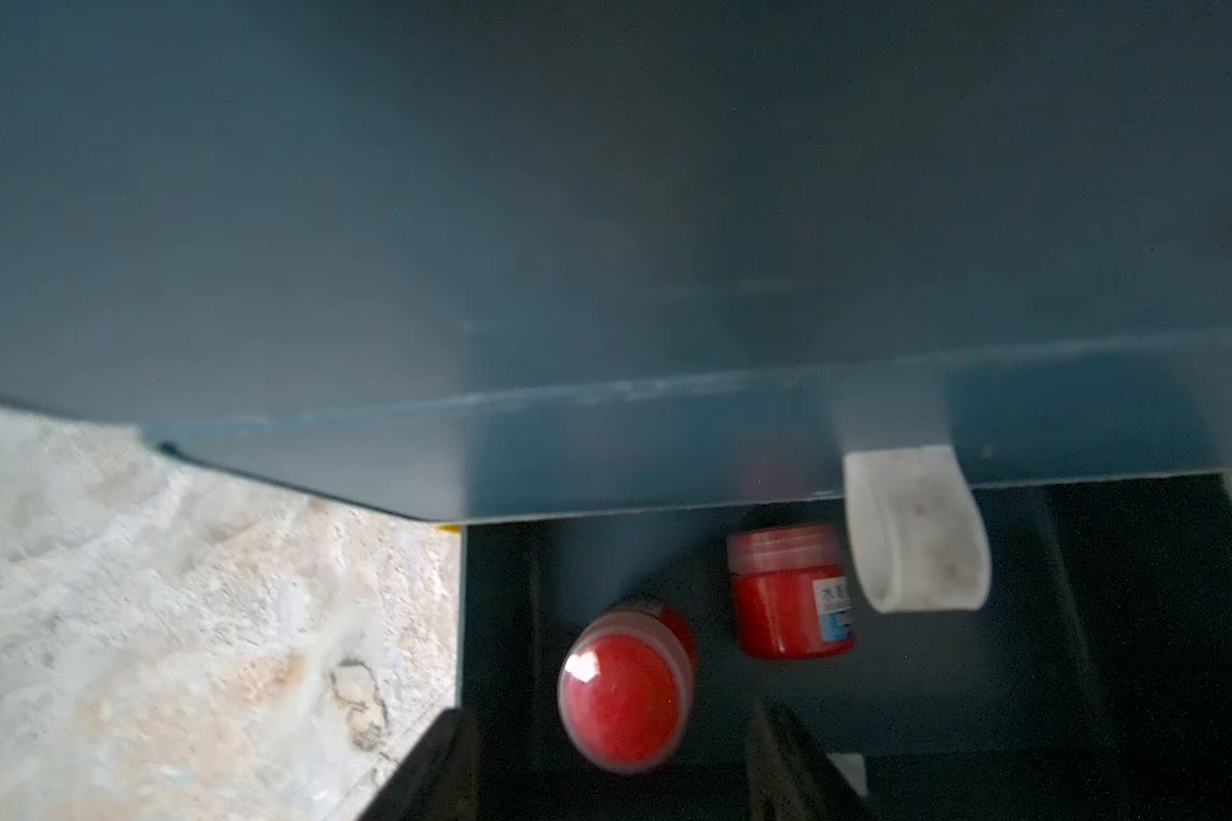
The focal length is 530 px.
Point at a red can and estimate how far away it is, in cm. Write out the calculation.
Location: (792, 604)
Edge pixels: (734, 600), (845, 586)
Apparent span = sqrt((845 - 734)^2 + (600 - 586)^2) = 112 px
True span: about 3.1 cm
Distance = focal length * true span / apparent span = 530 * 3.1 / 112 = 14.7 cm
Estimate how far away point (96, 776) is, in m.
0.193
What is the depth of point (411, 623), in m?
0.195
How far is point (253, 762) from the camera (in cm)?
18.8
